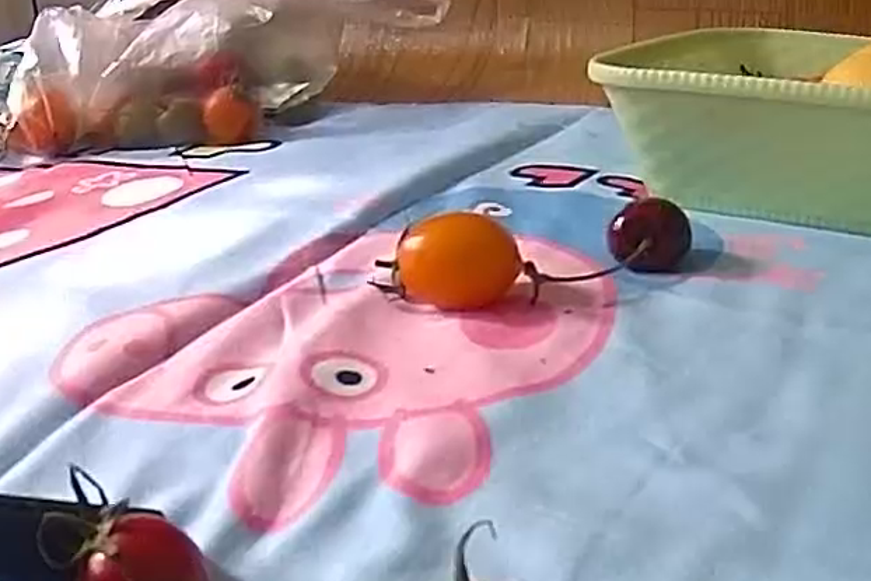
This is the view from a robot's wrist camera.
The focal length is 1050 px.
How wide should I open the fingers to get around the orange tomato seen at (453, 262) (inches)? Leave out the unit.
Answer:
1.5
Can you tell how far the light green basket is from the camera (inches)? Leave out the unit.
Answer:
12.8
Judging from the image, how far is the orange tomato seen at (453, 262) from the light green basket seen at (866, 161) (inches)? Leave out the unit.
Answer:
5.7
